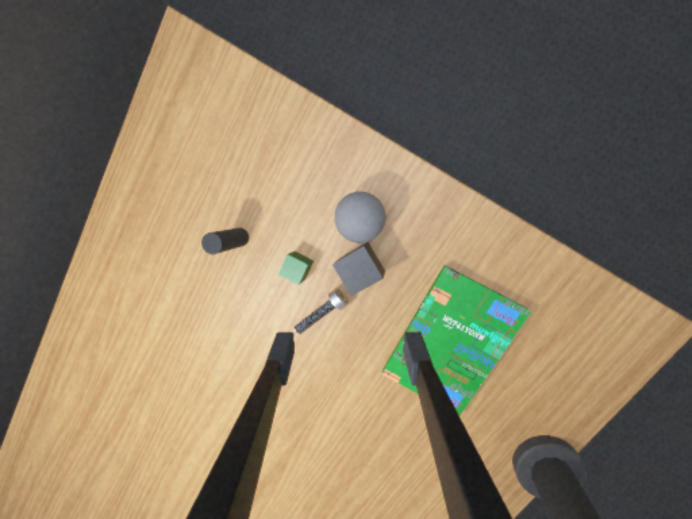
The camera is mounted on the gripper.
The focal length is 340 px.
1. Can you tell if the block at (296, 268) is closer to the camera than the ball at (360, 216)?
No
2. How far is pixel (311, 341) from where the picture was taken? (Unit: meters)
About 0.516 m
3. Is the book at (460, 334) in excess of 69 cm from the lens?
No
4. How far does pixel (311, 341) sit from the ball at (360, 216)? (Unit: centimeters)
About 22.1 cm
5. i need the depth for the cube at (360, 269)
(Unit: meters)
About 0.432 m
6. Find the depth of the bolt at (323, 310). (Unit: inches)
About 18.9 in
